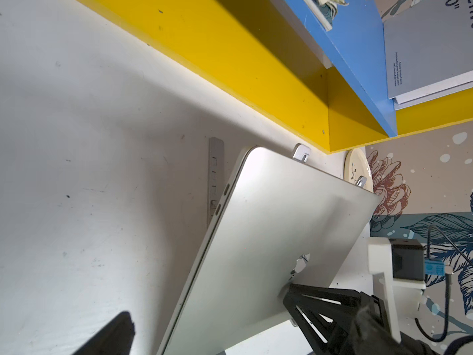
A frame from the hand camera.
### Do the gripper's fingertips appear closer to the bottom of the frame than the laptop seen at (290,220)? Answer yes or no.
Yes.

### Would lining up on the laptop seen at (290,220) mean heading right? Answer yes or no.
yes

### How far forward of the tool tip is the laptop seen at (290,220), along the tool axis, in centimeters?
I'd say 11.5 centimeters.

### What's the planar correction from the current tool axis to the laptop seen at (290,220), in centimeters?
Move 4.2 centimeters right and 2.6 centimeters down.

